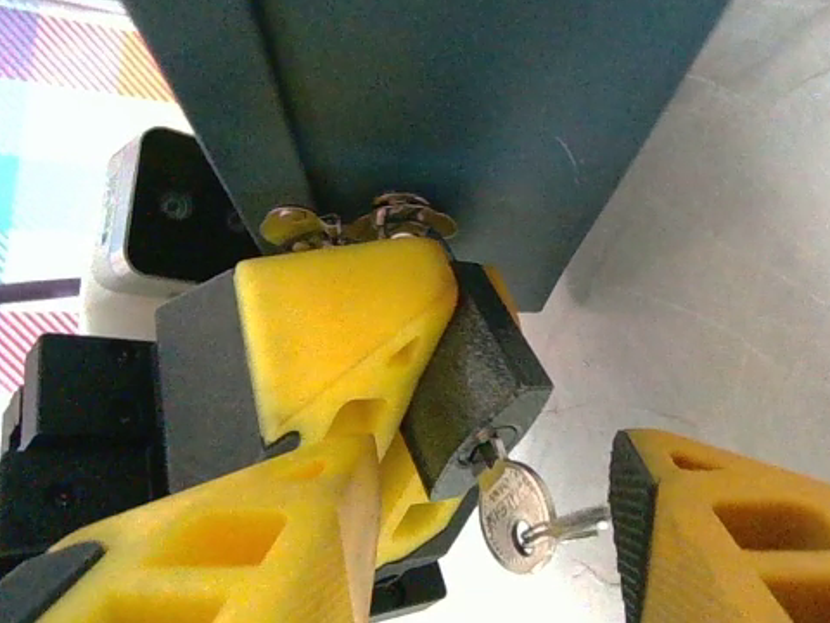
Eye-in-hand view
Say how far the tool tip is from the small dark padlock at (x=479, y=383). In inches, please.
0.7 in
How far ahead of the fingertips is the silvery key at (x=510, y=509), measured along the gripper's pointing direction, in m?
0.007 m
